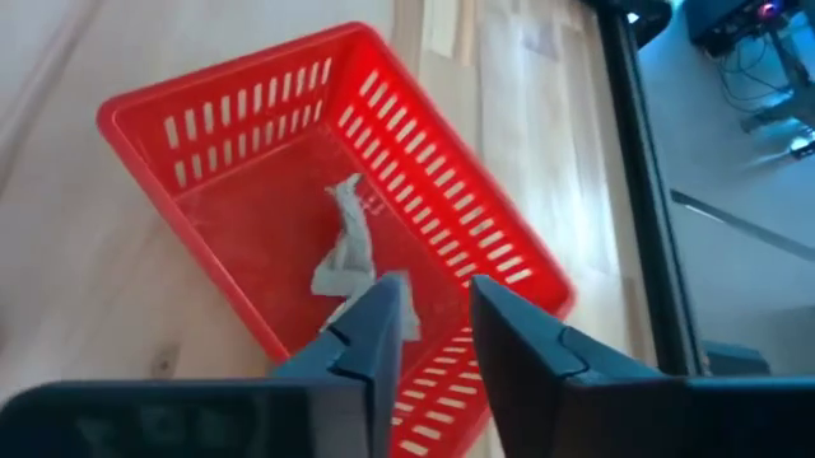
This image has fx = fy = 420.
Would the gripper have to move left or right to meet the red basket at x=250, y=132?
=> Compared with the jaws, the red basket is off to the left.
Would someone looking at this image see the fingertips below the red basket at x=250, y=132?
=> Yes.
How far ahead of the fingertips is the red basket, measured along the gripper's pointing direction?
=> The axial distance from the jaws to the red basket is 8.2 cm.
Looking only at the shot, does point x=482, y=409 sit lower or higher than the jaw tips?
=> In the shot, point x=482, y=409 appears lower than the jaw tips.
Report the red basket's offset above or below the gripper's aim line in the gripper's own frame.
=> To bring the jaws onto the red basket vertically in the wrist view, the gripper should travel 3.1 cm up.
